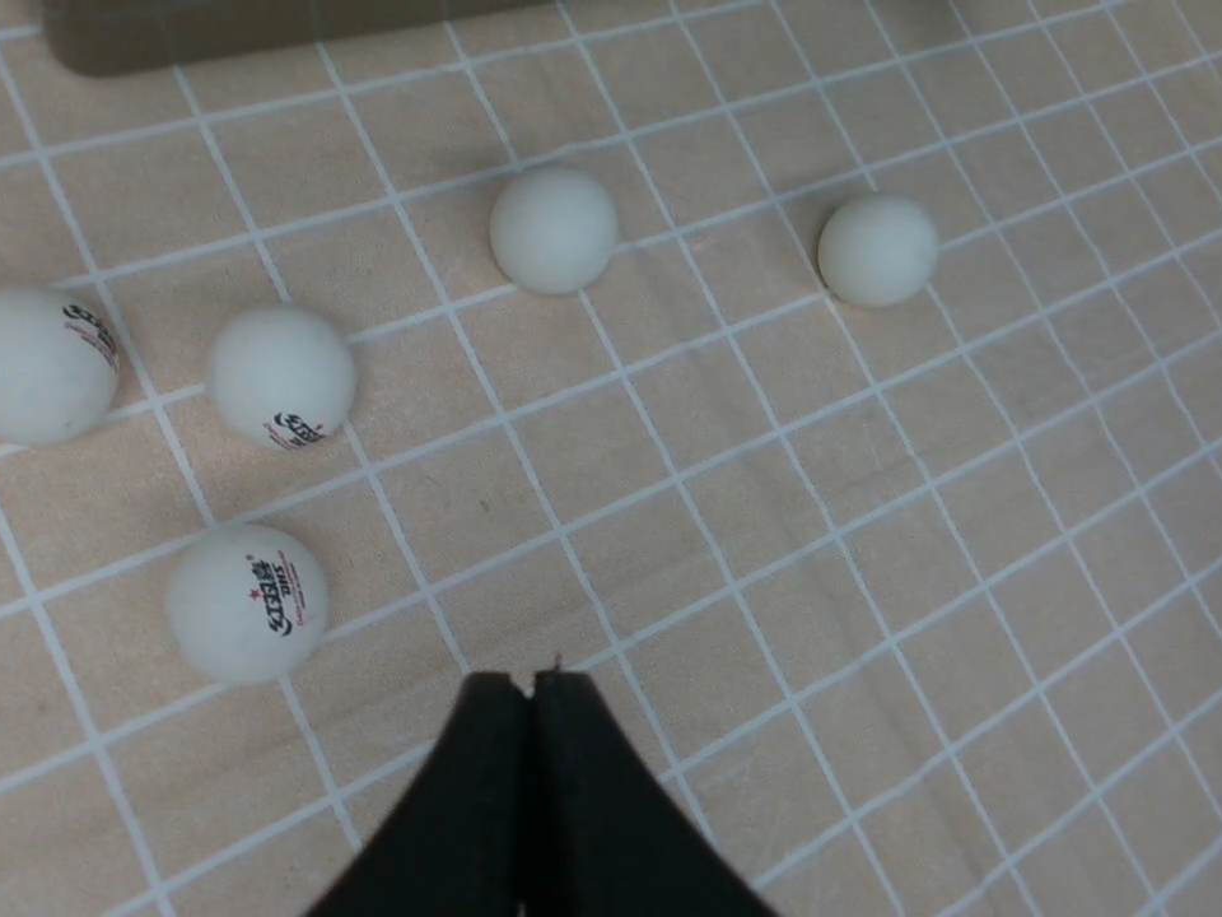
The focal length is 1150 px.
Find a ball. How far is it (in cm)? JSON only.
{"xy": [29, 352], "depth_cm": 27.6}
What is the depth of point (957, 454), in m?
0.431
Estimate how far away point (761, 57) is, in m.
0.454
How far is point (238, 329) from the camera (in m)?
0.305
